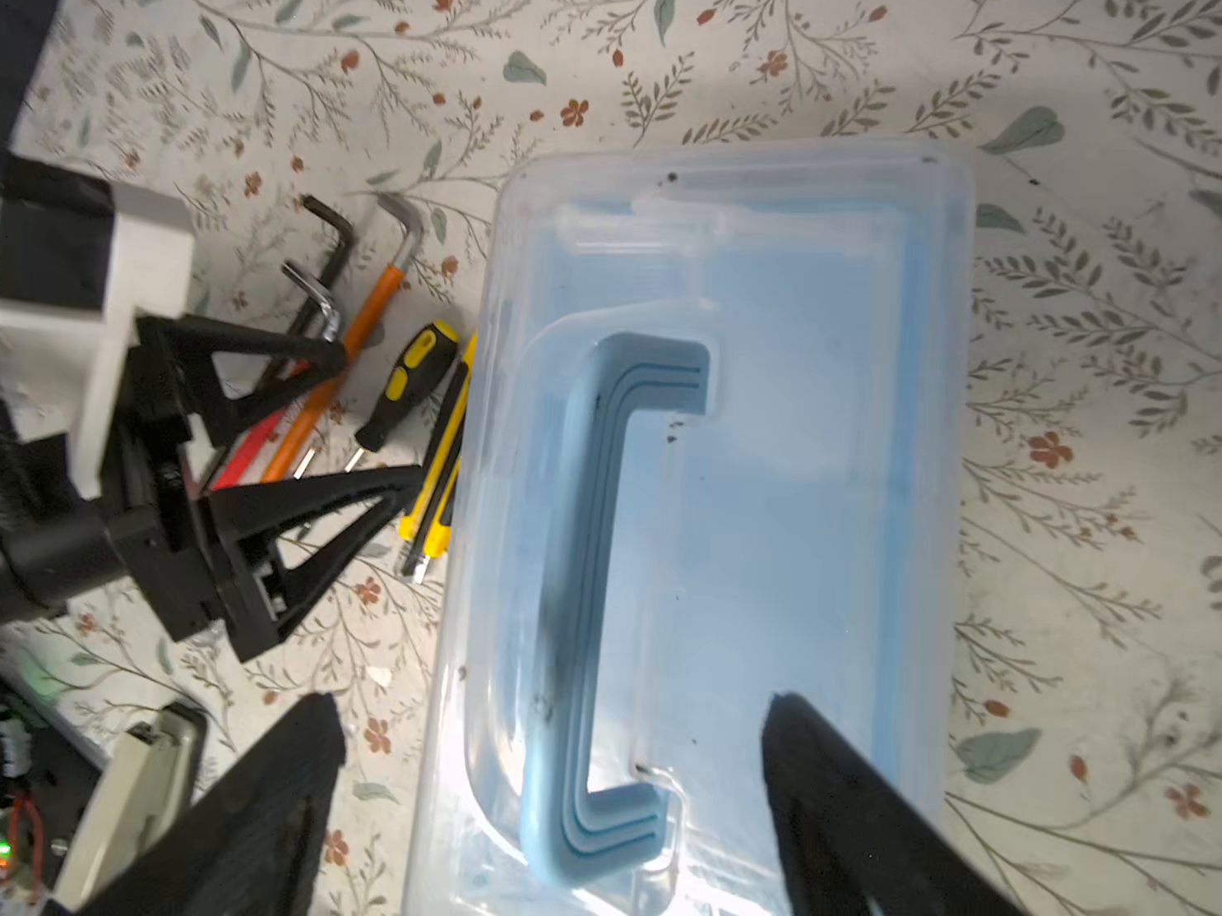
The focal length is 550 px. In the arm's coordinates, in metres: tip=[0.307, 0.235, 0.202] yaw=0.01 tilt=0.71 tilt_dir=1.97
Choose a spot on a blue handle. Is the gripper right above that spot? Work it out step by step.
Blue handle: pixel (589, 835)
Spot straight below the gripper: (589, 676)
Offset right in the image ~ -0.003 m
Offset up in the image ~ -0.036 m
Image right, in the arm's axes = (cos(yaw), sin(yaw)) = (cos(0.01), sin(0.01)) = (1.000, 0.010)
Image up, in the arm's axes = (-sin(yaw), cos(yaw)) = (-0.010, 1.000)
Move = offset right * image right + offset up * image up = -0.003 * (1.000, 0.010) + (-0.036) * (-0.010, 1.000) = (-0.003, -0.036) m
New position = tip + move = (0.307, 0.235) + (-0.003, -0.036) = (0.304, 0.199) m
Distance to move = sqrt((-0.003)**2 + (-0.036)**2) = 0.036 m
Lined up (within 0.02 m)? 0.036 >= 0.02, so no
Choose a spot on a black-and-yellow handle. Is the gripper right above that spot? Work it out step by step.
Black-and-yellow handle: pixel (424, 363)
Spot straight below the gripper: (589, 676)
Offset right in the image ~ -0.123 m
Offset up in the image ~ 0.111 m
Image right, in the arm's axes = (cos(yaw), sin(yaw)) = (cos(0.01), sin(0.01)) = (1.000, 0.010)
Image up, in the arm's axes = (-sin(yaw), cos(yaw)) = (-0.010, 1.000)
Move = offset right * image right + offset up * image up = -0.123 * (1.000, 0.010) + 0.111 * (-0.010, 1.000) = (-0.124, 0.110) m
New position = tip + move = (0.307, 0.235) + (-0.124, 0.110) = (0.183, 0.345) m
Distance to move = sqrt((-0.124)**2 + 0.110**2) = 0.166 m
Lined up (within 0.02 m)? 0.166 >= 0.02, so no
